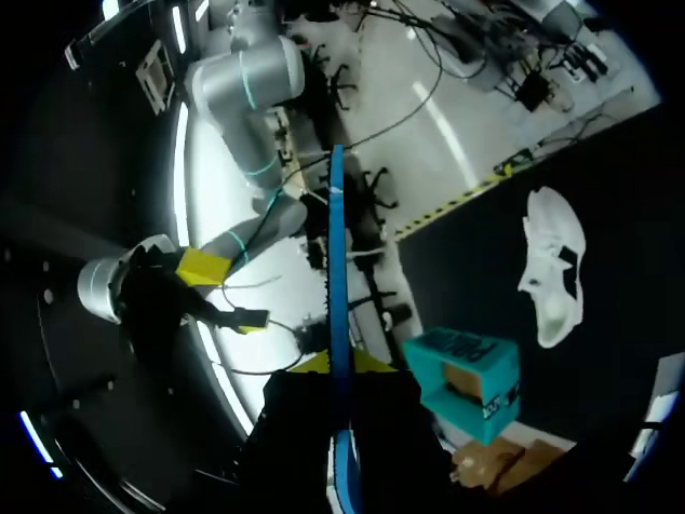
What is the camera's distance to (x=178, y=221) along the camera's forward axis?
2474mm

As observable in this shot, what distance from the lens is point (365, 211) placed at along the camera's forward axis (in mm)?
2806

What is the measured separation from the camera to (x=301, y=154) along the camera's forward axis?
10.088 ft

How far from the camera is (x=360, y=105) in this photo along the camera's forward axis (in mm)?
2194

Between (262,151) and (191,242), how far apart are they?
3103mm

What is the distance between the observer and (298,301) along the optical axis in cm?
298.2

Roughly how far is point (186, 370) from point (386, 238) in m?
3.099

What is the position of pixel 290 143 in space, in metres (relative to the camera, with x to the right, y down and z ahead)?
(-0.743, -1.620, 2.896)

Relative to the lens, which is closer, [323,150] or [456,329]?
[456,329]

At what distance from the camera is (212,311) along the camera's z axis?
241 millimetres

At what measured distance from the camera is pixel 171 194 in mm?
2484

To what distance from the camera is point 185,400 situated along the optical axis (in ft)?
6.653

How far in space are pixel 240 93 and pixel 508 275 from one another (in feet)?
2.152

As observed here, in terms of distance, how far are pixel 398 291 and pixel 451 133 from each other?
77.22 inches

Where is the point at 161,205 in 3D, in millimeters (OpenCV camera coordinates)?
(-2594, -756, 2455)

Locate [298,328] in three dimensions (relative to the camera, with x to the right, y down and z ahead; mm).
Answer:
(-552, 902, 2739)

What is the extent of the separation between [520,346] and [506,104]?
1.103 meters

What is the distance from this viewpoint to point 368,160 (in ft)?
8.065

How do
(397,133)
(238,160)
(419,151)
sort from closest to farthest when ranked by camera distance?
(238,160) → (419,151) → (397,133)

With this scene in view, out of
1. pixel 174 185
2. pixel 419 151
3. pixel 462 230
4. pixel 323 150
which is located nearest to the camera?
pixel 462 230

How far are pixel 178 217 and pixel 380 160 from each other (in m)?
2.686

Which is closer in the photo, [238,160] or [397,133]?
[238,160]

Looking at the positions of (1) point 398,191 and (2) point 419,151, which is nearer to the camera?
(2) point 419,151
